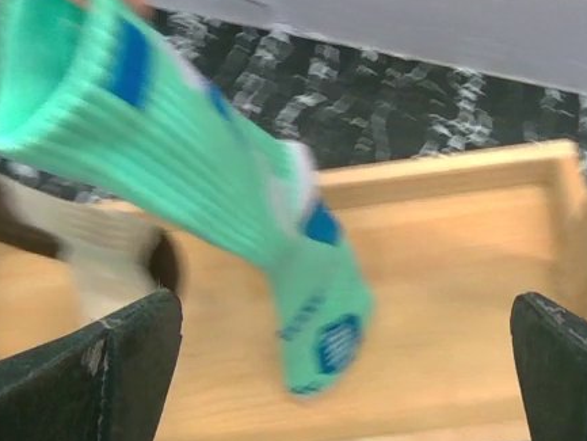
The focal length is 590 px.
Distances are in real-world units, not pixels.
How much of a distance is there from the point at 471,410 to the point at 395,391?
0.062 m

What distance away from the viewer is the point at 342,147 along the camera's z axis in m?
0.581

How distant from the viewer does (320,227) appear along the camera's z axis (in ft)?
1.243

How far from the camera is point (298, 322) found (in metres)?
0.381

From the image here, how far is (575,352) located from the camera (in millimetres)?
96

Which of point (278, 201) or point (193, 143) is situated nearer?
point (193, 143)

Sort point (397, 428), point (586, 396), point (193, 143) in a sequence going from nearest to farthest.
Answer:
point (586, 396) → point (193, 143) → point (397, 428)

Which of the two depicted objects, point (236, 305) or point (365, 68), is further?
point (365, 68)

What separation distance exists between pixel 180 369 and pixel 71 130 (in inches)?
14.50

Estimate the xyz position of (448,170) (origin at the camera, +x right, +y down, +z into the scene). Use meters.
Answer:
(0.133, -0.043, 0.491)

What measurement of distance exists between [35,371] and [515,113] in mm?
542

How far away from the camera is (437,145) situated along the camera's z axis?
0.558 m

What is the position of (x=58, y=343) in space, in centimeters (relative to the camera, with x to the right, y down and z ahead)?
(-4.1, 2.2, 11.1)

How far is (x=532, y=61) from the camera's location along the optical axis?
0.547 meters

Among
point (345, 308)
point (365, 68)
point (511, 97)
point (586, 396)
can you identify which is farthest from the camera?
point (365, 68)

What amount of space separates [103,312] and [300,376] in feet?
0.527

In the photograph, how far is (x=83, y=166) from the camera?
0.190 metres

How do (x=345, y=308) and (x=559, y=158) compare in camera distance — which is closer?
(x=345, y=308)

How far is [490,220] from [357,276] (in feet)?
0.506

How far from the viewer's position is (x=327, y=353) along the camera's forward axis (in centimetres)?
41.8

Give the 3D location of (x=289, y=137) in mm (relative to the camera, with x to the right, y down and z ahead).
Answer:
(-2, -83, 598)

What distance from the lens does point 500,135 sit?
21.63 inches

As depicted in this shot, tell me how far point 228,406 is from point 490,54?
1.337ft
